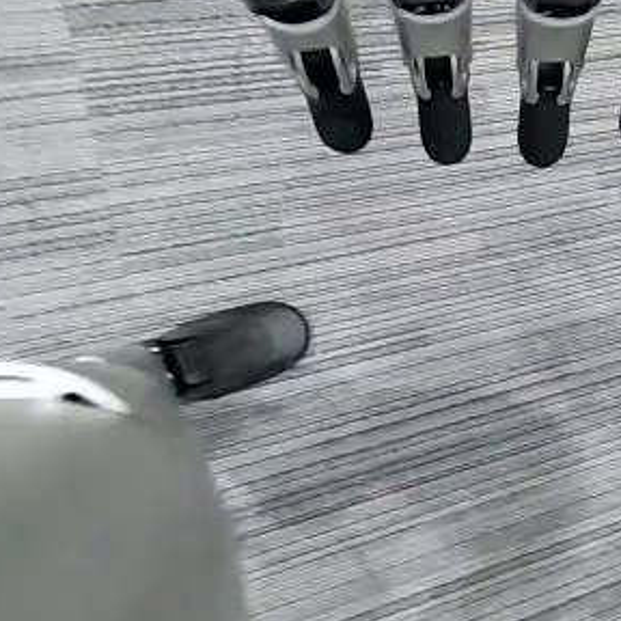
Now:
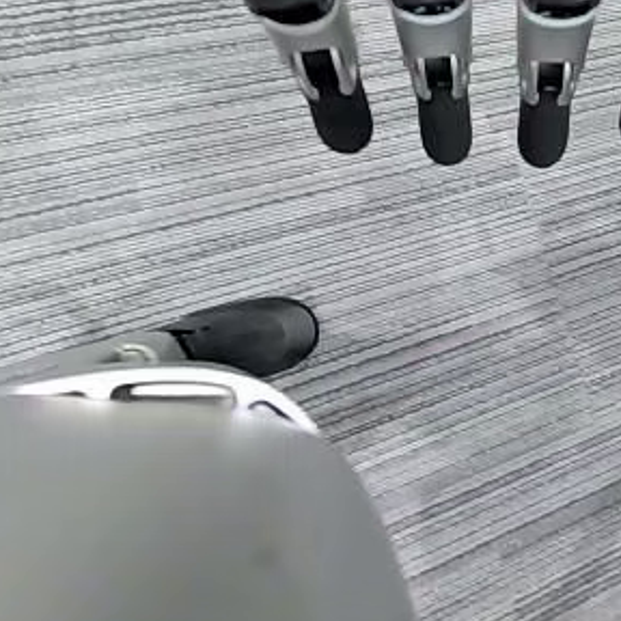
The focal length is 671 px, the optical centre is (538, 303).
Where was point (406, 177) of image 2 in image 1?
[519, 228]
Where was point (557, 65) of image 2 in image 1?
on the gripper
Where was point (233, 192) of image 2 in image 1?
[364, 234]
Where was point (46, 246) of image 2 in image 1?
[196, 275]
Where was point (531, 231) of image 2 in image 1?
out of view
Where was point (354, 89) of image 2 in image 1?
on the gripper
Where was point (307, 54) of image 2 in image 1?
on the gripper
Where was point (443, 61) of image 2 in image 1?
on the gripper
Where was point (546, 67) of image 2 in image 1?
on the gripper
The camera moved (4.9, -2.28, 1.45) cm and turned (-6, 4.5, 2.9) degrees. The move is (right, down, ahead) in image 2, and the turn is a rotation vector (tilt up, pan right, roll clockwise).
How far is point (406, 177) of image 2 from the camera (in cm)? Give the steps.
In image 1: (519, 228)
Lens distortion: small
Without the rotation = (519, 228) rotated by (6, -4.5, -2.9) degrees = (460, 158)
Disparity in x = 460 - 406 = 54 px
Pixels from centre = 460 - 538 = -78 px
Depth = (focal length * move right - pixels from centre * move ahead) / disparity = (671 * 4.9 - (-78) * 1.45) / 54 = (3287.9 - (-113.1)) / 54 = 3401 / 54 = 63.0 cm
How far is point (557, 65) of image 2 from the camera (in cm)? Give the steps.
In image 1: it moves with the camera, so can't triangulate
Depth ~ 15.7 cm
